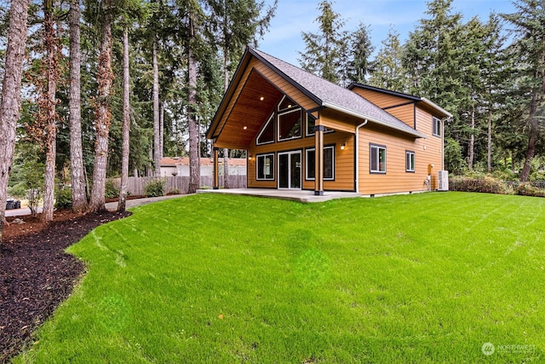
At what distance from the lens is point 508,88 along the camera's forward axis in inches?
731

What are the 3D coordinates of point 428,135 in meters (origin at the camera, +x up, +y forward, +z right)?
(2.29, 13.09, 7.65)

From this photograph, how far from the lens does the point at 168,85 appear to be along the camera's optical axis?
54.5ft

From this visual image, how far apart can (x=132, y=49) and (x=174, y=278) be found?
57.4ft

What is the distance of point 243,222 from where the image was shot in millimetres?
5852

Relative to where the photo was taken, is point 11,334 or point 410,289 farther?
point 410,289

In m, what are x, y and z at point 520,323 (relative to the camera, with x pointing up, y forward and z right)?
(-1.21, 2.29, 2.12)

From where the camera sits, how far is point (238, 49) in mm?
15398

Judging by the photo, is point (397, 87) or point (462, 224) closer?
point (462, 224)

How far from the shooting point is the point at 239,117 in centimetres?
1162

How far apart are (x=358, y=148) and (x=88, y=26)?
10719 mm

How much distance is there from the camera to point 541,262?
3.52 m

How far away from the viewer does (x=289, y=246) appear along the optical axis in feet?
14.4

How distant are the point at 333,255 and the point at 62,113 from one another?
1349 centimetres

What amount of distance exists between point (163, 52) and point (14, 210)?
451 inches

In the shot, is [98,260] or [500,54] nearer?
[98,260]

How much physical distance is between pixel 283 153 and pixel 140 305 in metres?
9.64

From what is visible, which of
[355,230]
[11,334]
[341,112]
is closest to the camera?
[11,334]

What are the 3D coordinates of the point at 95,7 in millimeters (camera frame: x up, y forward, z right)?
(5401, 8273, -5467)

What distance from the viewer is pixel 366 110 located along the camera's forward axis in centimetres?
984

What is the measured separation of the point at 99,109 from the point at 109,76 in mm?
1123

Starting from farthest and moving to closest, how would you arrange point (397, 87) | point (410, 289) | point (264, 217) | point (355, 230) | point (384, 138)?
point (397, 87) > point (384, 138) > point (264, 217) > point (355, 230) > point (410, 289)

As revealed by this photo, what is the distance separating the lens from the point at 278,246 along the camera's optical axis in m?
4.41
